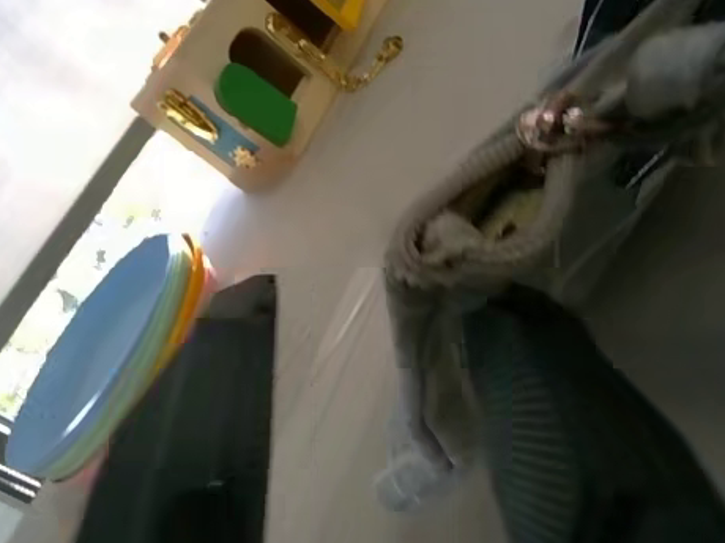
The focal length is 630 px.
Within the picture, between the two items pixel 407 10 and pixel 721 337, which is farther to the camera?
pixel 407 10

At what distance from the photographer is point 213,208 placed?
66.9 cm

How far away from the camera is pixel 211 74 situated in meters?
0.471

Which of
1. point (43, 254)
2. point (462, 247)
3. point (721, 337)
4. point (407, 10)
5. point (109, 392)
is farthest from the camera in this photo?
point (43, 254)

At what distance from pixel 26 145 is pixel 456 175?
2.480 ft

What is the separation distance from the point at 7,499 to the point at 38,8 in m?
0.596

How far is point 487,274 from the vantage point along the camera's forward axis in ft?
0.272

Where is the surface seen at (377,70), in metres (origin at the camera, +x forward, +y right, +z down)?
(0.479, 0.011, -0.156)

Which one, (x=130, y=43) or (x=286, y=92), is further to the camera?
(x=130, y=43)

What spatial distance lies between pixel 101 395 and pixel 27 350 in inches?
17.62

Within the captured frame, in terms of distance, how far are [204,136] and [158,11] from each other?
0.371m

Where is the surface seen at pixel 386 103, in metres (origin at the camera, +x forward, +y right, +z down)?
(0.423, 0.016, -0.115)

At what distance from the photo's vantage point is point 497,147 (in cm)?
8.5

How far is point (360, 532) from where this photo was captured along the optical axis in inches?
7.90

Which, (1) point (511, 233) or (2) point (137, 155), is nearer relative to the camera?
(1) point (511, 233)

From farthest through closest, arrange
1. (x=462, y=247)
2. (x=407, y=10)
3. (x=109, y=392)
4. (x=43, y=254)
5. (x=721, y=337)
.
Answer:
(x=43, y=254)
(x=407, y=10)
(x=109, y=392)
(x=721, y=337)
(x=462, y=247)

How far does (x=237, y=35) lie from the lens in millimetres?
492

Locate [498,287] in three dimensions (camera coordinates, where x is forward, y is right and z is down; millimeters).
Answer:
(87, 18, 2)

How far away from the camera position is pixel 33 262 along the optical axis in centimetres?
70.6

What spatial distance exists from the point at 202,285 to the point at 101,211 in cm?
42.7

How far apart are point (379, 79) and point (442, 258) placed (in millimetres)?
410

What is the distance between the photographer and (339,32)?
21.05 inches

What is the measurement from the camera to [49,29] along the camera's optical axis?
72.1cm
